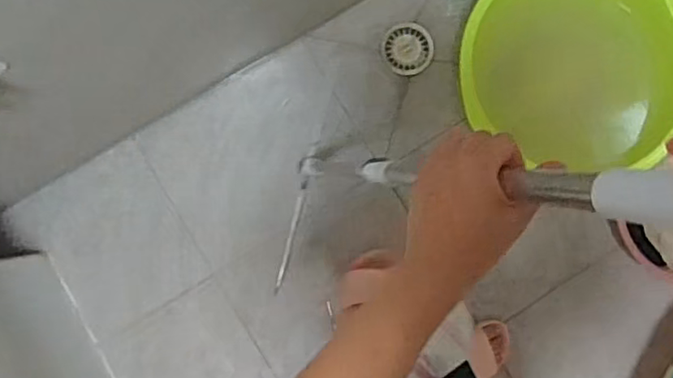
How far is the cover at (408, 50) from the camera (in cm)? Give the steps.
Edge pixels: (408, 22), (408, 77)
True size ≈ 11.9 cm
Size in pixels = 77 - 22 = 55 px
Focal length ≈ 600 px
Depth = focal length * true size / size in pixels = 600 * 11.9 / 55 = 129.8 cm
